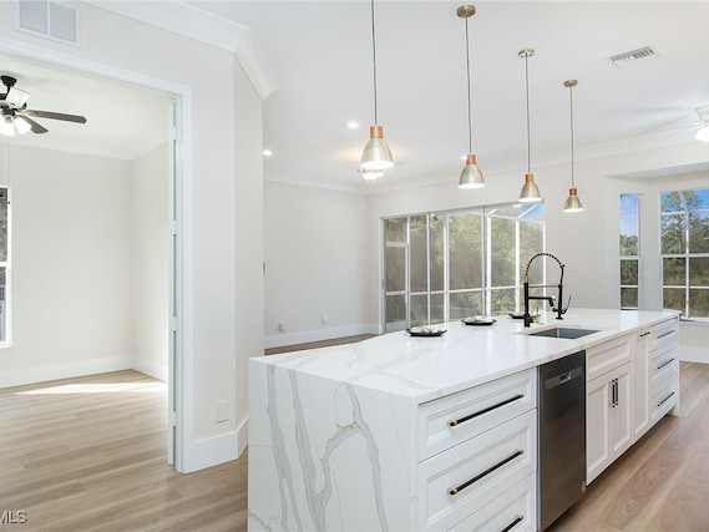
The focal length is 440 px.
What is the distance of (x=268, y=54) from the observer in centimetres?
326

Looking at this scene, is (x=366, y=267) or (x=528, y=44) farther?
(x=366, y=267)

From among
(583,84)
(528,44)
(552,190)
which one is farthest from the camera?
(552,190)

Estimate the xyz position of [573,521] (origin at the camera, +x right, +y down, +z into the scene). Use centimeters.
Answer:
(112, 130, 230)

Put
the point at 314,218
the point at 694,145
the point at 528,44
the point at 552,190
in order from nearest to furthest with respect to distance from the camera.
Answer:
the point at 528,44, the point at 694,145, the point at 552,190, the point at 314,218

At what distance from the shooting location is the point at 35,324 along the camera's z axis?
4980mm

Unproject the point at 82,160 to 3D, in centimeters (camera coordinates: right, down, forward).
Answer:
(-334, -130, 532)

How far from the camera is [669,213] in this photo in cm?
623

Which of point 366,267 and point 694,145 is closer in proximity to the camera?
point 694,145

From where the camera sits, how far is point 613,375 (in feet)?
9.09

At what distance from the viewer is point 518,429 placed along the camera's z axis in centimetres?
191

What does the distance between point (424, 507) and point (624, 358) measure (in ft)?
7.06

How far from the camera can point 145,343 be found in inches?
214

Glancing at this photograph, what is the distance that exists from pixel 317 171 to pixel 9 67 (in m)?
4.30

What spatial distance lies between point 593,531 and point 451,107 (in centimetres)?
366

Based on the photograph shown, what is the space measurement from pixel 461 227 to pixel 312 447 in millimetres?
6399

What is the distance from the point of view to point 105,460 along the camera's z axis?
2.95 m

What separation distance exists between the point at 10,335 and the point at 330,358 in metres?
4.67

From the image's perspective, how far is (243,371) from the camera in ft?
10.4

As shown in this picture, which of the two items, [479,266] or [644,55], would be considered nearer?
[644,55]

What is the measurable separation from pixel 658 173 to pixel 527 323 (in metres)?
4.17

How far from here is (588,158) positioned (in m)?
6.03

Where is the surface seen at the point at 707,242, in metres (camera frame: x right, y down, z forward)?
(4.64, -0.31, 5.99)
